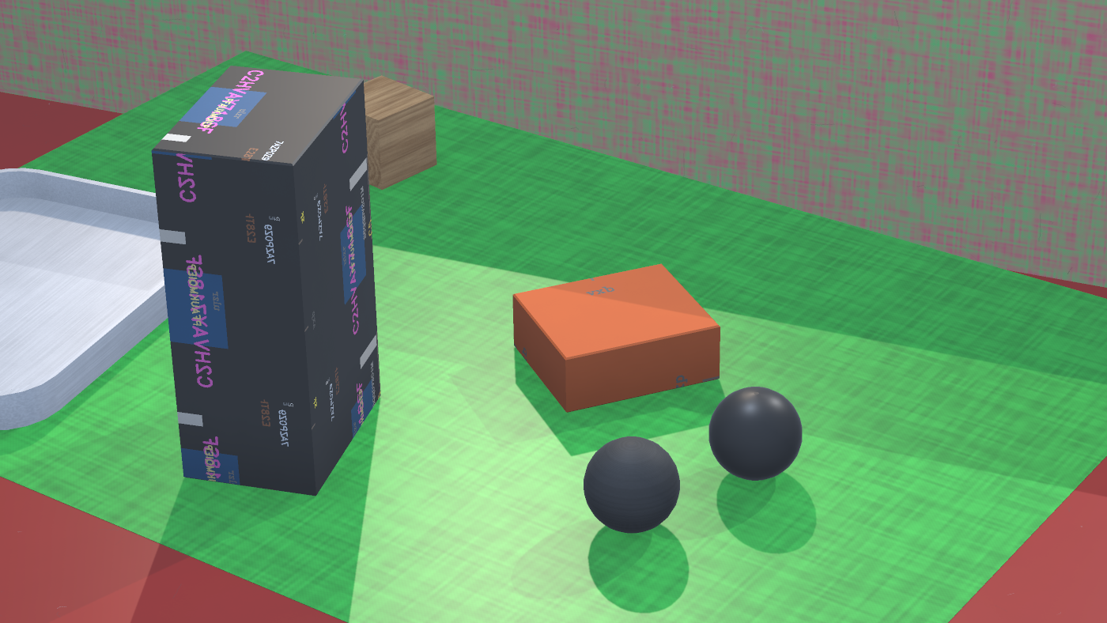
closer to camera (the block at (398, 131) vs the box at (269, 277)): The box.
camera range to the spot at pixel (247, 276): 116.0 centimeters.
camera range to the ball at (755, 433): 118.8 centimeters.
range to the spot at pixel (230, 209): 114.5 centimeters.
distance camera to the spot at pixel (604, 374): 126.6 centimeters.
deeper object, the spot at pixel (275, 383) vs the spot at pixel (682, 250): The spot at pixel (682, 250).
